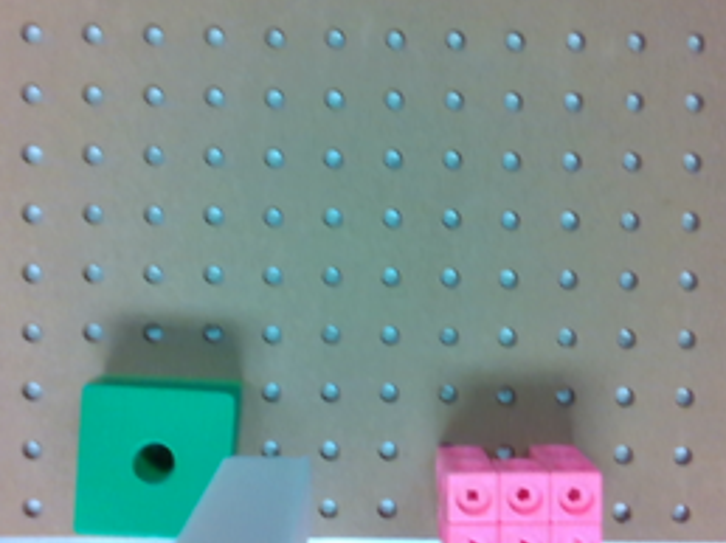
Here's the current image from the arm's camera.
Judge whether the point at (37, 122) lies more than 60 cm away from the camera. (Y/N)
N

How far off is the point at (232, 347) from whoever took this picture?
37 cm

How far is the point at (164, 12) from the point at (125, 375)?
15 cm

Could you estimate how far the point at (204, 476) is from the camera?
34 cm

what is distance between the point at (37, 122) and the point at (204, 476)
16 cm

Along the viewing direction, how far away is the point at (460, 21)?
36 cm

Distance of the point at (125, 375) from the lens?
37 cm

